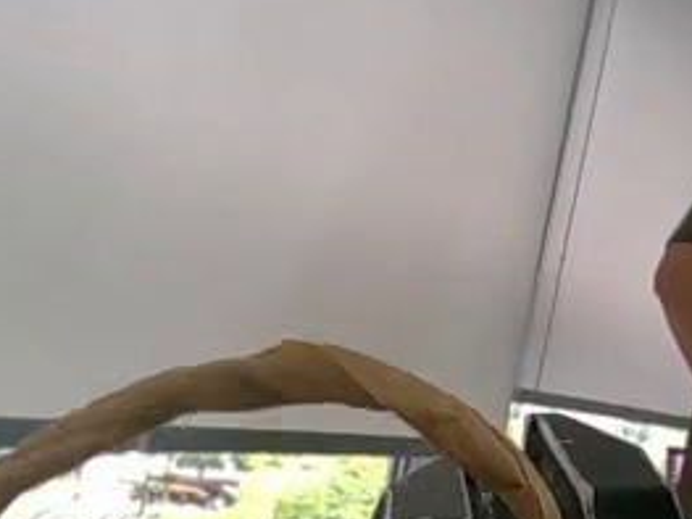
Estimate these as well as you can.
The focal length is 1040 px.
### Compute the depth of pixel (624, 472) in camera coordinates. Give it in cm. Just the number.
7.5

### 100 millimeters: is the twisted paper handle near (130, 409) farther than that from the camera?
Nope.

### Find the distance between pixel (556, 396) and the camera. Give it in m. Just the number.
1.681

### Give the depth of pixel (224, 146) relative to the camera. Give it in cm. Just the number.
113.2

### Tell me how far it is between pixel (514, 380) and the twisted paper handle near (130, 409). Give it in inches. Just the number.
62.2

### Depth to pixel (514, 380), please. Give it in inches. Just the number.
63.9

